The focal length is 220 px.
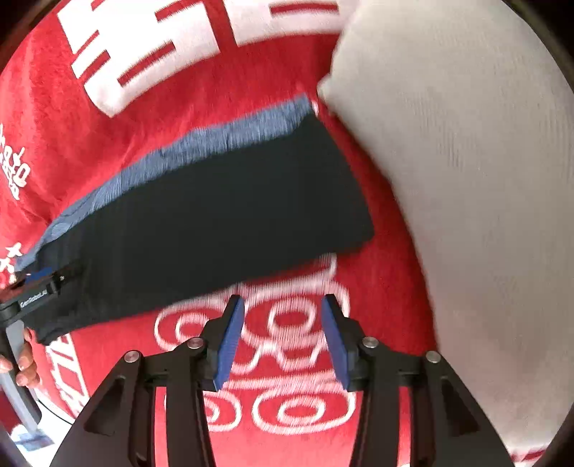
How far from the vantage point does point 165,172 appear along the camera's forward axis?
217mm

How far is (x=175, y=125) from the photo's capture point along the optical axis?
24.2cm

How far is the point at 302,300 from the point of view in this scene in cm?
16.6

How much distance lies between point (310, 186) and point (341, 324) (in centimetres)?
13.0

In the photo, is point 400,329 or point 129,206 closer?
point 400,329

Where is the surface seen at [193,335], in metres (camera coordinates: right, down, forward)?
(-0.080, 0.080, 0.174)

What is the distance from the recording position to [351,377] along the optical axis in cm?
6.3

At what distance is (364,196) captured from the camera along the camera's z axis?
0.179 metres

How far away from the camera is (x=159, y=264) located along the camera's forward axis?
19.2 cm

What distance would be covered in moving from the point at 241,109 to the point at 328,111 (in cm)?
10.6

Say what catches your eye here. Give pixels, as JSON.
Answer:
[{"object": "pale cushion", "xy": [466, 180]}]

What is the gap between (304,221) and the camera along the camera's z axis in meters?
0.179

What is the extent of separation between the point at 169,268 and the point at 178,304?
35mm

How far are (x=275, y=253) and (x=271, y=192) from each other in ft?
0.180

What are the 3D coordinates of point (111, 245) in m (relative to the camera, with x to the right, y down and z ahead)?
(-0.210, 0.001, 0.210)

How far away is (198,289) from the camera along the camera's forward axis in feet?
0.594

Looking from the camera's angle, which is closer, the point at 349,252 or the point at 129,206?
the point at 349,252

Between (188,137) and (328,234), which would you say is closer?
(328,234)
